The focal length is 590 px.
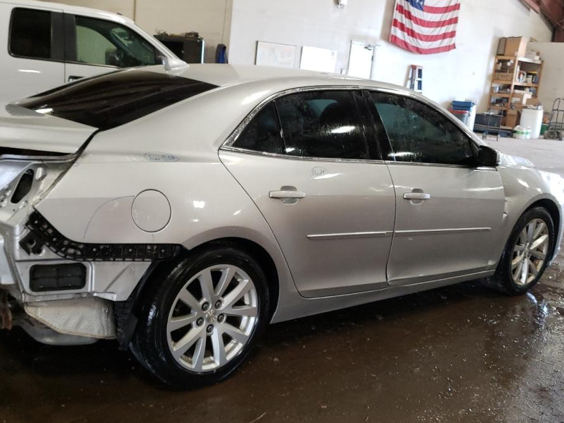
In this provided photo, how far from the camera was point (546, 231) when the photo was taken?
454 cm

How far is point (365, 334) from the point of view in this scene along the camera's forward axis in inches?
140

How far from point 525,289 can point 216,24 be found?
690 centimetres

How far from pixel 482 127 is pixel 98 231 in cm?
1879

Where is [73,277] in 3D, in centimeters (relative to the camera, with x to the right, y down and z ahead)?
(-80, 25, 222)

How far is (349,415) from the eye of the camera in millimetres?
2663

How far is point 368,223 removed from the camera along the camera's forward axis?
3138mm

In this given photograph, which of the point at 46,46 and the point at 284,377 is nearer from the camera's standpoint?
the point at 284,377

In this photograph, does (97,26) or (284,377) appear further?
(97,26)

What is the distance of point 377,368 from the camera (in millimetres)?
3145

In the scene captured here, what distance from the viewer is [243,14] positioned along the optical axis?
9.63 metres

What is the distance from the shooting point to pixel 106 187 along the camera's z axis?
2.24 metres

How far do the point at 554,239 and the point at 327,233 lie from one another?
2522 millimetres

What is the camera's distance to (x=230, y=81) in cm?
292

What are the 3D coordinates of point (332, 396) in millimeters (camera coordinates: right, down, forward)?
(236, 880, 2802)

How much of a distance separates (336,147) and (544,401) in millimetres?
1642

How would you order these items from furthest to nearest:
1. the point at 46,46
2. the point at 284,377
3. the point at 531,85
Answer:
1. the point at 531,85
2. the point at 46,46
3. the point at 284,377

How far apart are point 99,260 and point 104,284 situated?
10 centimetres

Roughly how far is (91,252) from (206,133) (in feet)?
2.48

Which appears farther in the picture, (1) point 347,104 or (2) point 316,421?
(1) point 347,104

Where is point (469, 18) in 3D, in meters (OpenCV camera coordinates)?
(5.44, -5.63, 17.58)

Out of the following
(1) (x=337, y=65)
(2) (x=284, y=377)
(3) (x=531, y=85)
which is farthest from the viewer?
(3) (x=531, y=85)

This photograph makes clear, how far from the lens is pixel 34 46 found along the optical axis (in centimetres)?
575
